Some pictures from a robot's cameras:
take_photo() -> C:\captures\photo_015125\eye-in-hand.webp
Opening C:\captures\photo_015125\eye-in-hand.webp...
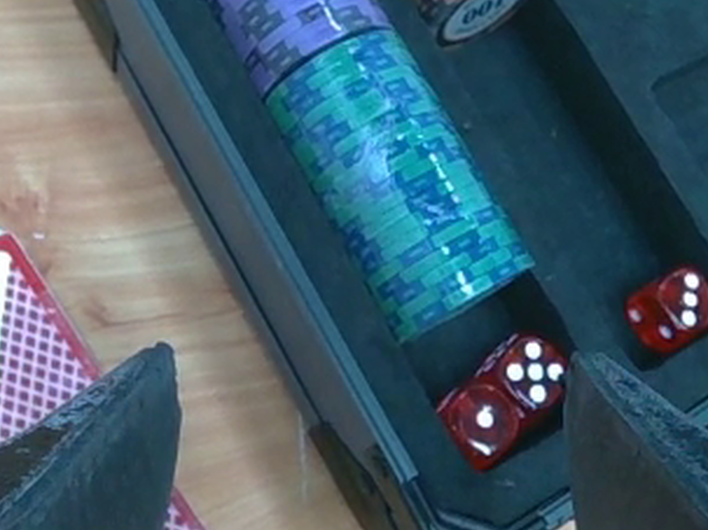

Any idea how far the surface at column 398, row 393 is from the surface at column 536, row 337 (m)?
0.042 metres.

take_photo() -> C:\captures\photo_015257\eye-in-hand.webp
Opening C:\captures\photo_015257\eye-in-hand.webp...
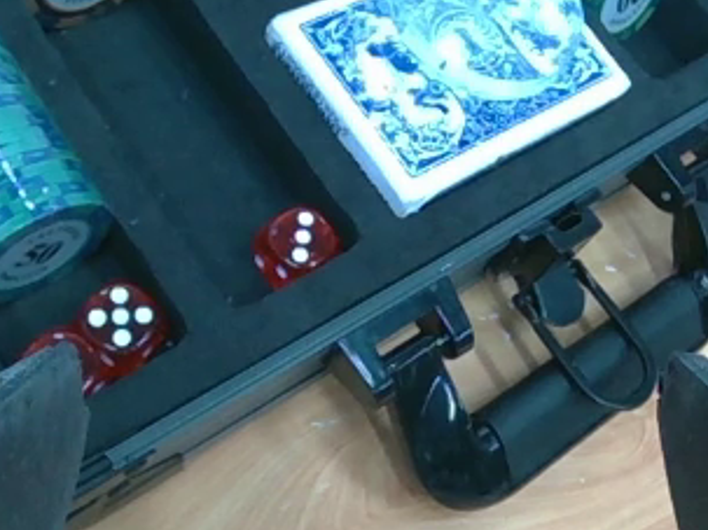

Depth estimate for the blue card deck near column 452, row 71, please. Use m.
0.280 metres.

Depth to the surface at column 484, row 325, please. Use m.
0.309 metres.

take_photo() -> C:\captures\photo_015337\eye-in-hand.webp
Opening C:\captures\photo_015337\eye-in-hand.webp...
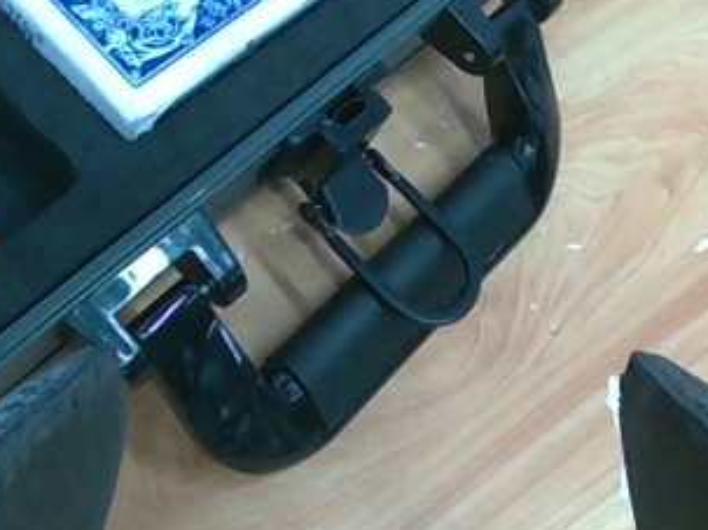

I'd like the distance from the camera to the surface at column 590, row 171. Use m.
0.308 metres.

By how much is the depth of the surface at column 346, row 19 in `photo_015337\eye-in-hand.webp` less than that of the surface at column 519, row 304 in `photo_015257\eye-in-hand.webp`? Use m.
0.066 metres.

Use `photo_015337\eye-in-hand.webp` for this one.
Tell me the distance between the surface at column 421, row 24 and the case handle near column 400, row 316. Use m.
0.070 metres.

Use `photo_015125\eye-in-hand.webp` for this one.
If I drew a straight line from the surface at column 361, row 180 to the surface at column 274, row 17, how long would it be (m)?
0.045 metres.

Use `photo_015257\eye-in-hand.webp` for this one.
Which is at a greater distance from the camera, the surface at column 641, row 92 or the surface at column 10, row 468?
The surface at column 641, row 92.

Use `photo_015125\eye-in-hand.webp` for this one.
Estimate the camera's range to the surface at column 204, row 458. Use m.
0.265 metres.

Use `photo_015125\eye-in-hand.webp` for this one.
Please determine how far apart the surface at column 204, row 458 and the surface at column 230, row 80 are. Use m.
0.097 metres.

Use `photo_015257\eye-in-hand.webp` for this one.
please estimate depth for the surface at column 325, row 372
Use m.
0.283 metres.

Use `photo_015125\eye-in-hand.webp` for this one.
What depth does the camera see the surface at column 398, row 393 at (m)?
0.230 metres.

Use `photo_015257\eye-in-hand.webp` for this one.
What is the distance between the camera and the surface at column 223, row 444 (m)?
0.283 metres.

